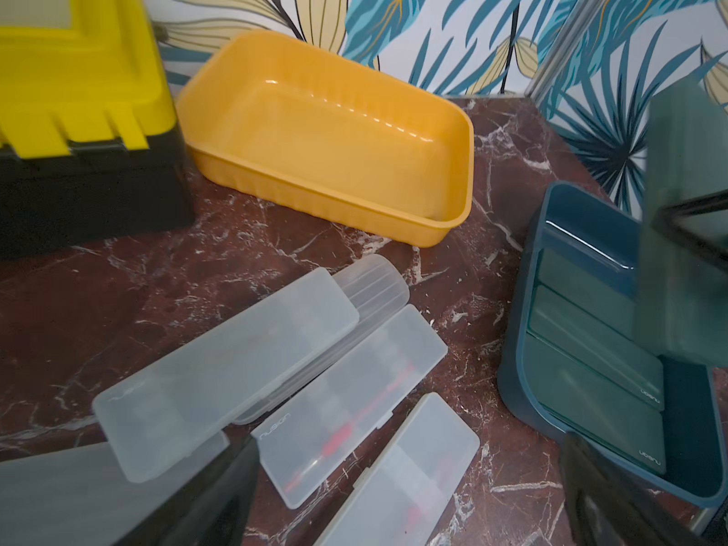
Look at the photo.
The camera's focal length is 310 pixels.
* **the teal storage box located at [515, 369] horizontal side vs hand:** right
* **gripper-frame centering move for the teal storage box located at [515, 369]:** 10.7 centimetres right / 12.8 centimetres down
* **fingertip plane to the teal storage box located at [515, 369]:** 16.5 centimetres
